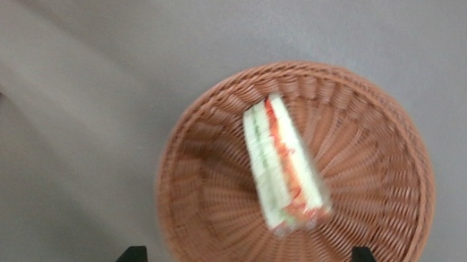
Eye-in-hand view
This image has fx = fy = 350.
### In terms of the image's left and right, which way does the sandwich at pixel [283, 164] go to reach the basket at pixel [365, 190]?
right

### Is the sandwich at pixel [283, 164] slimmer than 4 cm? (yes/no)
no

